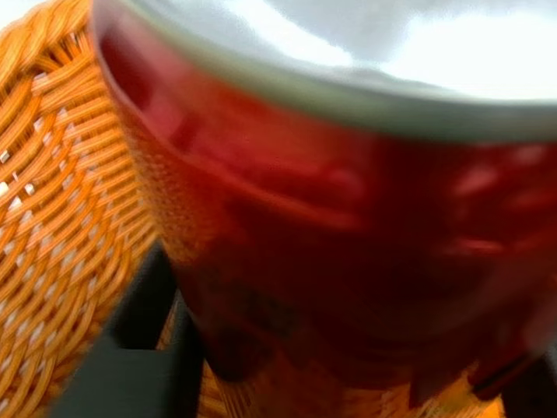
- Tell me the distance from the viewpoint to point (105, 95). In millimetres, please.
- Around 159 mm
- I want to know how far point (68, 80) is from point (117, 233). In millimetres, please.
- Around 56 mm
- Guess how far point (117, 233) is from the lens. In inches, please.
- Around 7.1 in
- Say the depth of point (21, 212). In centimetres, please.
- Around 14.3 cm
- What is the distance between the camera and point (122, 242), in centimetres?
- Around 18.2 cm
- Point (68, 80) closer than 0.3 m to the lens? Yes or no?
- Yes
